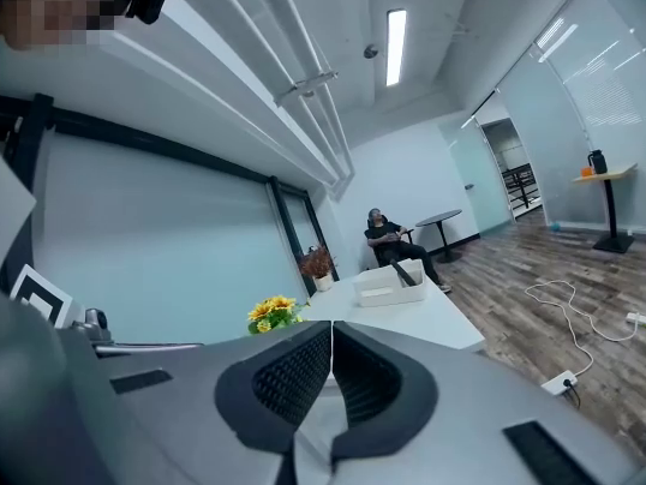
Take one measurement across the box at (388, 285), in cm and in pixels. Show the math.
Actual span ≈ 25.3 cm
Endpoints: (356, 293), (426, 277)
Span in pixels = √((426 - 356)² + (293 - 277)²) = 72 px
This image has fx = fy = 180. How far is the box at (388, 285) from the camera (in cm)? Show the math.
Depth = focal length × actual span / span in pixels = 180 × 25.3 / 72 = 63.2 cm
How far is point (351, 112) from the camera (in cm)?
336.9
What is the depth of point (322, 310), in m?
0.761
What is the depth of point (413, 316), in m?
0.471
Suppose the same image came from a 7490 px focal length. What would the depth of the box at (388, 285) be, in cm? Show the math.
Depth = focal length × actual span / span in pixels = 7490 × 25.3 / 72 = 2631.9 cm
